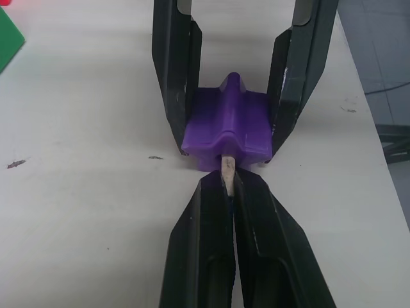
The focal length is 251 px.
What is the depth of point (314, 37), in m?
0.080
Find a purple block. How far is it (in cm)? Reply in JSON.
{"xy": [229, 126], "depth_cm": 8.6}
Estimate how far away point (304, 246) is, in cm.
6.2
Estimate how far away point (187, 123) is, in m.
0.097
